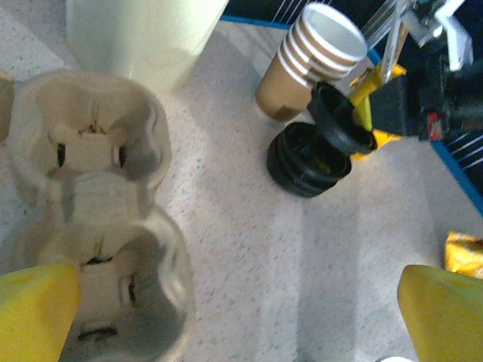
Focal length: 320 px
forward distance from the gripper tips along the approach axis to the pulp cup carrier at column 93, row 214 ... 94mm.
L/R offset from the gripper to the pulp cup carrier at column 93, row 214 ... 90mm left.
